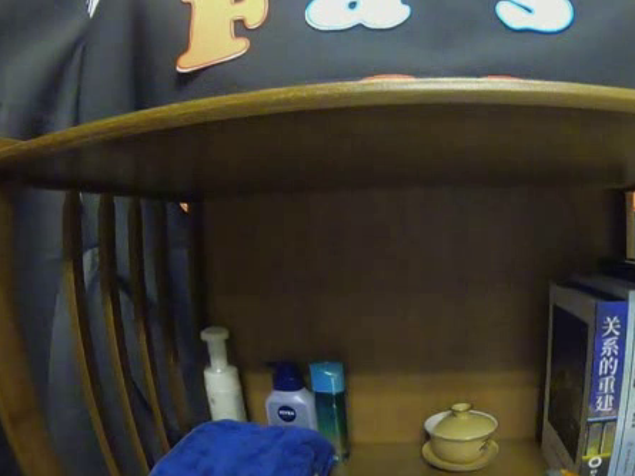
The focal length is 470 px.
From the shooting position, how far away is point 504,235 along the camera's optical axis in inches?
22.43

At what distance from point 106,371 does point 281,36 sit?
0.906 meters

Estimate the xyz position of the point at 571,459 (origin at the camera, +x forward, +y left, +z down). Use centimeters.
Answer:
(37.2, -25.0, 25.8)

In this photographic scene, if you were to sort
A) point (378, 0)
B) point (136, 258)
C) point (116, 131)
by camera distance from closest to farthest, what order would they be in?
1. point (116, 131)
2. point (136, 258)
3. point (378, 0)

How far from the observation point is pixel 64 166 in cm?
31.9

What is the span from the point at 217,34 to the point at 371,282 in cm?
86.2

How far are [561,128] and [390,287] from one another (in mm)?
383

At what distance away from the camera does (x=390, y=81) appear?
9.09 inches

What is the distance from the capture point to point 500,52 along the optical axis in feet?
3.046

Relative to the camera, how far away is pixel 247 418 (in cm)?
64.4

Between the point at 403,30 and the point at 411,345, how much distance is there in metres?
0.805

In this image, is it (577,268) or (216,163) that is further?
(577,268)

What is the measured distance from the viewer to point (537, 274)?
55.8 cm

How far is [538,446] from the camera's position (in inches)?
20.33

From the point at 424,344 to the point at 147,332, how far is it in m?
0.353

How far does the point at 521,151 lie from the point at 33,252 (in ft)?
3.782

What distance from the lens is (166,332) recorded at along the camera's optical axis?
554 mm

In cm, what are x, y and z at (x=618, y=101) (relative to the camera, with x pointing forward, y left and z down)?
(19.9, -15.0, -8.9)

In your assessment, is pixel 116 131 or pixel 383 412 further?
pixel 383 412

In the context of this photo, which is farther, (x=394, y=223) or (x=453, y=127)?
(x=394, y=223)

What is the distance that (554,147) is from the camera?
31.0 centimetres

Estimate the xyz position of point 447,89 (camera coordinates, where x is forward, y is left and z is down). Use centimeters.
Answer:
(22.0, -6.1, -8.8)

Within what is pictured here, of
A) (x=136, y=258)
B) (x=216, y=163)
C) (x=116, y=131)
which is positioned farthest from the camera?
(x=136, y=258)
